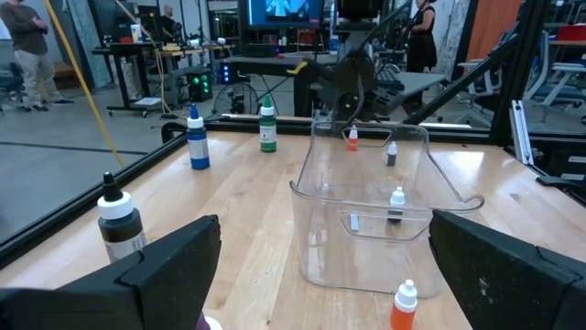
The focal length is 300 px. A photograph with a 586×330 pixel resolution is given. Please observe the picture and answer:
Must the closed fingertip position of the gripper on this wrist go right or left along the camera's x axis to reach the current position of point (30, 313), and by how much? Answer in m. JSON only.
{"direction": "left", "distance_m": 0.045}

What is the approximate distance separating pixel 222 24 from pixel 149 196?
4.393 metres

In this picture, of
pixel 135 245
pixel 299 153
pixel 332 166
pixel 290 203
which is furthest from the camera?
pixel 299 153

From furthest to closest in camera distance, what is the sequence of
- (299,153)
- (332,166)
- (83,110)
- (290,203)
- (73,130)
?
1. (83,110)
2. (73,130)
3. (299,153)
4. (332,166)
5. (290,203)

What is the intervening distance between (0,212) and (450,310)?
2.540 meters

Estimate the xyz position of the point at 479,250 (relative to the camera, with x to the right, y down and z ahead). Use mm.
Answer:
(50, 22, 80)

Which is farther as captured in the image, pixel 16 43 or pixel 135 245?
pixel 16 43

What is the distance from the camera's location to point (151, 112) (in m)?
3.923

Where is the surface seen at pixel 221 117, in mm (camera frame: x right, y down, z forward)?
(-203, -137, 810)

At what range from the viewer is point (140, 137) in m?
3.060

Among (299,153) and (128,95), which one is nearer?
(299,153)

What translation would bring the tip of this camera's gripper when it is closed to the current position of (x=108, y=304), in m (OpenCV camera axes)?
(-0.043, 0.005, -0.058)

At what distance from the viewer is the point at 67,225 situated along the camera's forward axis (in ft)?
1.272

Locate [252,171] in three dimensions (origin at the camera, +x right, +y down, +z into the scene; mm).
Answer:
(-78, 7, 537)

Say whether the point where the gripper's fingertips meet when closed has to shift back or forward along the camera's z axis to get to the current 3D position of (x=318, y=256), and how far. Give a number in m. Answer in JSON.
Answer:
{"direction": "forward", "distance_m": 0.185}

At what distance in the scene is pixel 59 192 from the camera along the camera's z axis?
6.787 ft

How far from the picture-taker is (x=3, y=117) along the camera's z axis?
373.5 centimetres

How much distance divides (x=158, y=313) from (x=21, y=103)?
5248 mm

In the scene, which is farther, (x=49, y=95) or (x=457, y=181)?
(x=49, y=95)

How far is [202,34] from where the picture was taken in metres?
4.060

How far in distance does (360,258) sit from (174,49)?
12.727 ft

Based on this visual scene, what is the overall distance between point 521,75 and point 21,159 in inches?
138.10

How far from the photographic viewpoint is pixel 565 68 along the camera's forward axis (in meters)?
2.680

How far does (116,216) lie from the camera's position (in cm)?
26.3

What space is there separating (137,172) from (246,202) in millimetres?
225

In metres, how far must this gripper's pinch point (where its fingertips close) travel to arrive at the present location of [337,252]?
0.190

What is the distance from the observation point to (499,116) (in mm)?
647
